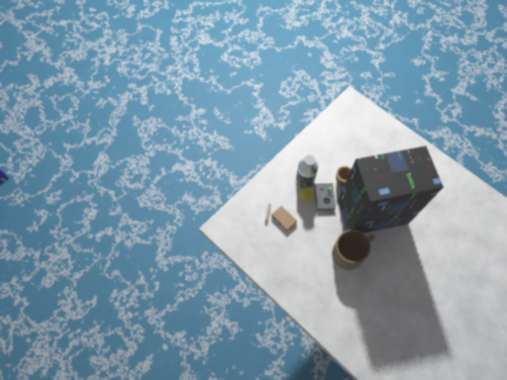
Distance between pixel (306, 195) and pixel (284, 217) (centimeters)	8.4
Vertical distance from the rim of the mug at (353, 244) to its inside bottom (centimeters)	7.3
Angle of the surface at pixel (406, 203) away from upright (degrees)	0
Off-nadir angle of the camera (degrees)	24
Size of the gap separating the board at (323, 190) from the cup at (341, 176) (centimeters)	1.1
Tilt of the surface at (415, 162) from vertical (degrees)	90
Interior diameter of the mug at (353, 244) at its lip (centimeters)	7.9
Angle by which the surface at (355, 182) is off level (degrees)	90
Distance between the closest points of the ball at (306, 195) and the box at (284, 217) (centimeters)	5.2
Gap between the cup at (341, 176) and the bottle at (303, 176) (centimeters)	5.2
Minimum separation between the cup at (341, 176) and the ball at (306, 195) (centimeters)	7.3
